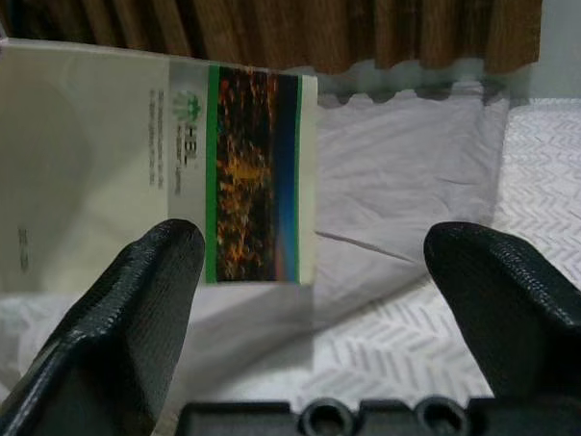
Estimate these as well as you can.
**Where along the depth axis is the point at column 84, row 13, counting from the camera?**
1320 millimetres.

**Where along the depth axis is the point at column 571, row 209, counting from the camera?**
583 millimetres.

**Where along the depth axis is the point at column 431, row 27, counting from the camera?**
893 millimetres.

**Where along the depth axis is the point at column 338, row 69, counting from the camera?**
1000 millimetres.

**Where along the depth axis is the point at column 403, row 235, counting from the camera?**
531 millimetres.

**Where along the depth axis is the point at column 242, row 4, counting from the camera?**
1123 millimetres.

